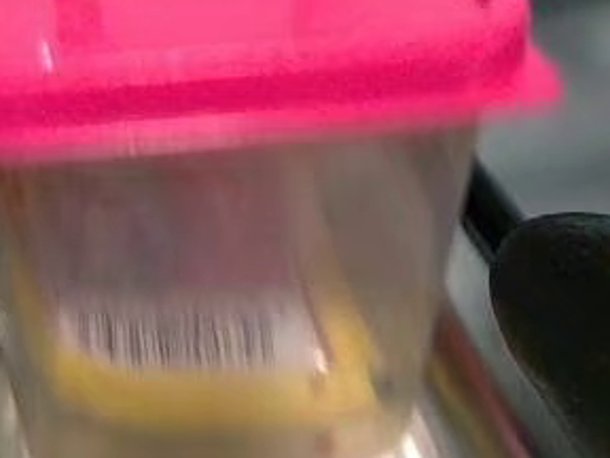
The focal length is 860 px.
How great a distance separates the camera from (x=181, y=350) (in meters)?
0.102

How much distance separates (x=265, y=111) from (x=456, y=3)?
26 mm

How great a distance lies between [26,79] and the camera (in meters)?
0.070

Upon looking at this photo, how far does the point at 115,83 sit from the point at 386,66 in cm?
2.5

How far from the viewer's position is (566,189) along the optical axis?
15.8cm

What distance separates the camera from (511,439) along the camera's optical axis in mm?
115

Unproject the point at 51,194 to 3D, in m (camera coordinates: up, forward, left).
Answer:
(0.003, 0.083, 0.026)

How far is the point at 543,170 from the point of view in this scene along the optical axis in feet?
0.535

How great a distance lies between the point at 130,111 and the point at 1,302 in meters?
0.037

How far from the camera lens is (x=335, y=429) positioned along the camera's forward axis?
0.117m

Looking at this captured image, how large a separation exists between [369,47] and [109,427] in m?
0.060

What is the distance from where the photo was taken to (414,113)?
0.082 meters

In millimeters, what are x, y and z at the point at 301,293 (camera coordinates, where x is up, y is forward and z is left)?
(-7, 102, 1)

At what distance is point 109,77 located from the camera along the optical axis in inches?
2.84

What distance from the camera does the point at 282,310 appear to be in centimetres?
10.2

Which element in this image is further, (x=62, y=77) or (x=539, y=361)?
(x=539, y=361)

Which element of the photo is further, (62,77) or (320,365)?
(320,365)

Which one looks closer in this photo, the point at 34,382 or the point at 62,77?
the point at 62,77

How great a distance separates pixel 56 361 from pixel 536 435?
6.2cm

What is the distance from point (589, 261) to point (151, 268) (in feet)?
0.149

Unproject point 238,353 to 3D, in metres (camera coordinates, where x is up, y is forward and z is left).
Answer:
(-0.015, 0.105, 0.008)
